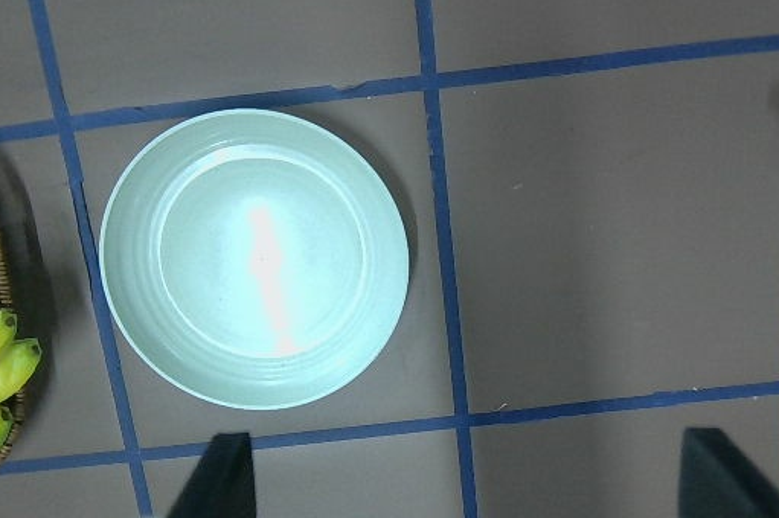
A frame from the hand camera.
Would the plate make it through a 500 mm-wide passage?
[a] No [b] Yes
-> b
